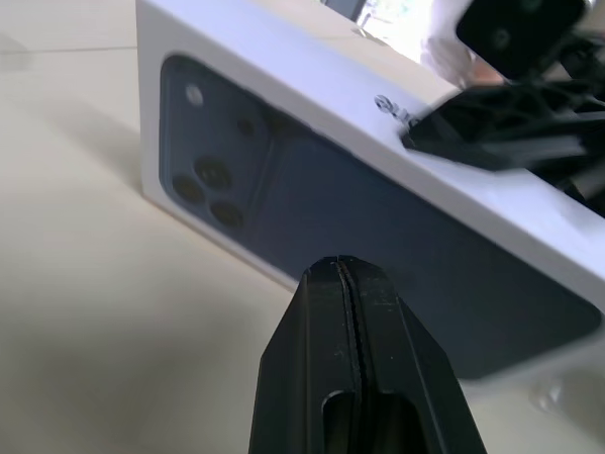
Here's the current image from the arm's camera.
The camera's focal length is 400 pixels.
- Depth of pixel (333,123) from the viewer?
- 11.1 cm.
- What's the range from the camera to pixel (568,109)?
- 11.8 cm.
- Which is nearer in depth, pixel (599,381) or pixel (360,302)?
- Pixel (360,302).
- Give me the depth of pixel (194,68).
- 11.8 cm.
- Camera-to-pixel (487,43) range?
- 17.5 cm.
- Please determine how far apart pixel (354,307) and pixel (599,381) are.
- 24.3 cm.
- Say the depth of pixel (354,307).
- 7.1 cm.
